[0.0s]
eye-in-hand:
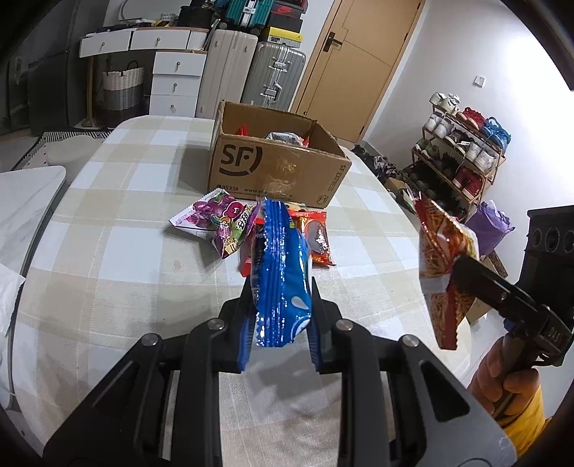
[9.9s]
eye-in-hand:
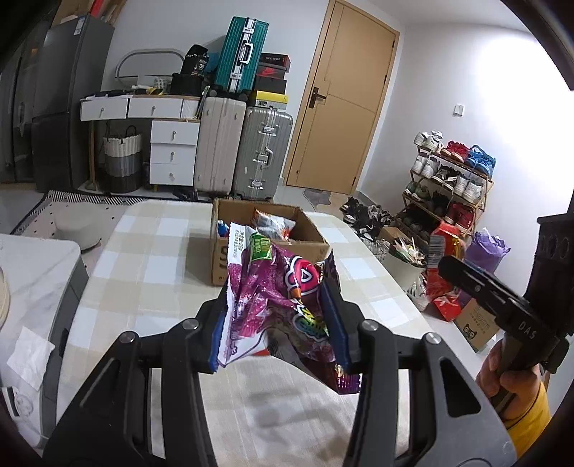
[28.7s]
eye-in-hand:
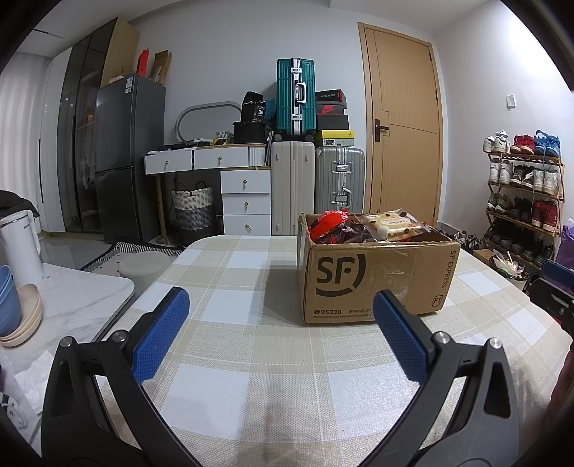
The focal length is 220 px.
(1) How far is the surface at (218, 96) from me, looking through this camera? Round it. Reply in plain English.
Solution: Measured from the camera, the surface at (218, 96) is 67in away.
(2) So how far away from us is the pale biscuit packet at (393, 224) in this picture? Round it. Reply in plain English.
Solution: Relative to the camera, the pale biscuit packet at (393, 224) sits at a depth of 10in.
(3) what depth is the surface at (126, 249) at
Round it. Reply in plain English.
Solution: The z-distance from the camera to the surface at (126, 249) is 58in.
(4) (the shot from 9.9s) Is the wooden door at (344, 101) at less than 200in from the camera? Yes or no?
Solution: Yes
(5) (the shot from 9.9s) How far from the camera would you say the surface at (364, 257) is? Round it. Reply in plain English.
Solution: The range from the camera to the surface at (364, 257) is 23in.
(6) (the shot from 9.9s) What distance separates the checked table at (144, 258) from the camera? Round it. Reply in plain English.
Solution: The range from the camera to the checked table at (144, 258) is 15in.
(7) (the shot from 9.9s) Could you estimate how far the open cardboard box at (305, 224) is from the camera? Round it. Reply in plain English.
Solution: The open cardboard box at (305, 224) is at a depth of 18in.
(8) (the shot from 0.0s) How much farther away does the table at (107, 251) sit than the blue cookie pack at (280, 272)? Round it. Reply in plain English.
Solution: The table at (107, 251) is more remote from the camera than the blue cookie pack at (280, 272) by 4in.
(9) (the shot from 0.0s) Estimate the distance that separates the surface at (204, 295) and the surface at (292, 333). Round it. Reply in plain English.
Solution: A string stretched from the surface at (204, 295) to the surface at (292, 333) would measure 6in.
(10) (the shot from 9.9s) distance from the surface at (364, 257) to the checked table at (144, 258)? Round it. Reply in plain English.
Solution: The straight-line distance between the surface at (364, 257) and the checked table at (144, 258) is 22in.
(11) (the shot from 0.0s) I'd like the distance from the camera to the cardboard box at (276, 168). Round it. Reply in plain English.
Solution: The range from the camera to the cardboard box at (276, 168) is 12in.
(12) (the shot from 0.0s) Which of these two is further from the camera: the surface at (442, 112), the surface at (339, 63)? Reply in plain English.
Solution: Of the surface at (442, 112) and the surface at (339, 63), the one with the larger depth is the surface at (339, 63).
